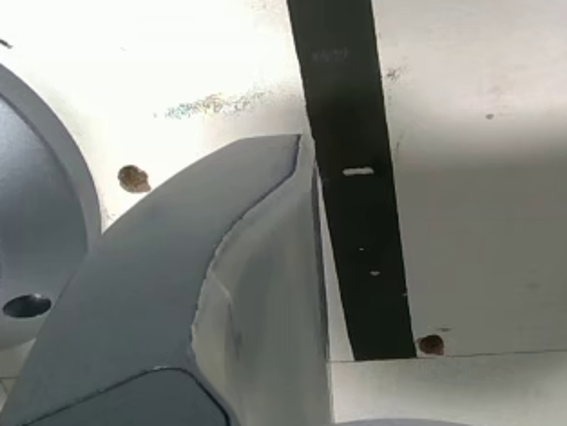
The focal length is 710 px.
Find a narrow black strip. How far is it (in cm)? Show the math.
Location: (343, 98)
Edge pixels: (307, 105), (382, 95)
Size in pixels = sqrt((382 - 307)**2 + (105 - 95)**2) = 76 px
Actual size ~ 1.9 cm
Depth = focal length * actual size / size in pixels = 710 * 1.9 / 76 = 17.8 cm
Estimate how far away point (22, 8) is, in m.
0.176
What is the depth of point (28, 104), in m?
0.185
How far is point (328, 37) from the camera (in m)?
0.174
